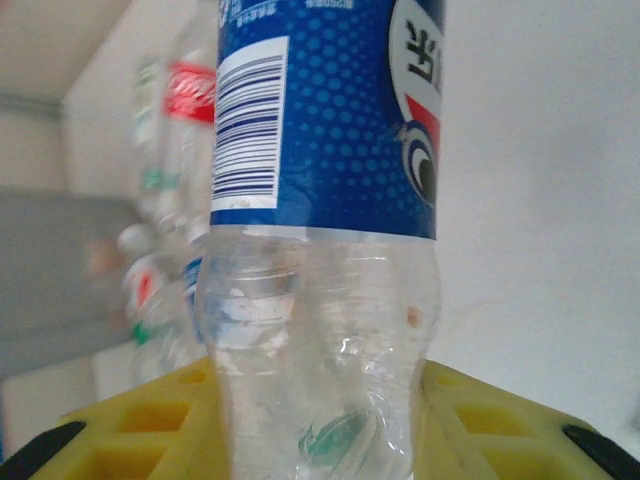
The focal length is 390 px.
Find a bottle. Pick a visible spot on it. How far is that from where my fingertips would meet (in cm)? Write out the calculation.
Where the fingertips would meet: pixel (323, 380), depth ≈ 9.4 cm
Bottle: pixel (327, 115), depth ≈ 7.1 cm
Forward = object depth − fingertip depth = 7.1 − 9.4 = -2.3 cm
Right of the fingertips ≈ 0.0 cm
Down from the fingertips ≈ -5.6 cm
Straight-line distance = √(forward² + right² + down²) = √((-2.3)² + 0.0² + (-5.6)²) = 6.1 cm
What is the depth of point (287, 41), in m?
0.072
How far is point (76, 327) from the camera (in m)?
0.417
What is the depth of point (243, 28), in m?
0.076
